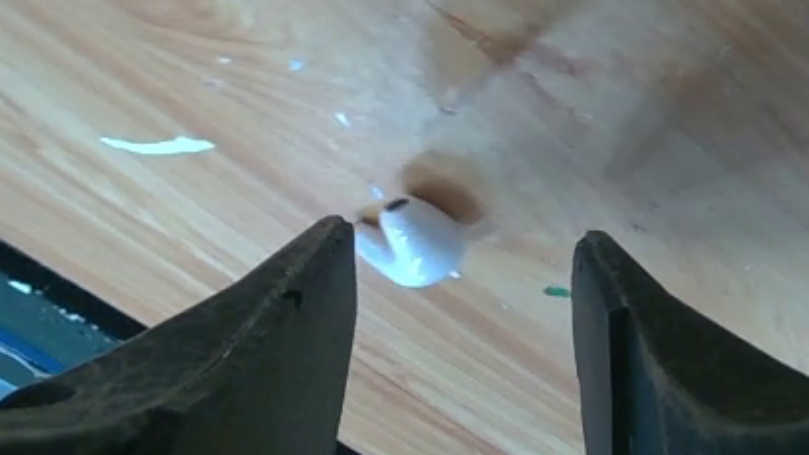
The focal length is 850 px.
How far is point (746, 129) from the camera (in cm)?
13.0
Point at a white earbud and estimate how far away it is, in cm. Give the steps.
Pixel: (414, 245)
Endpoints: (378, 217), (451, 271)
Size in the image = √((451 − 378)² + (271 − 217)²) = 91 px
Real size ≈ 1.9 cm
Distance from the camera = focal length × real size ÷ size in the image = 850 × 1.9 ÷ 91 = 17.7 cm
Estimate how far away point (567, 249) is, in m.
0.17
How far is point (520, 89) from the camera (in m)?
0.14
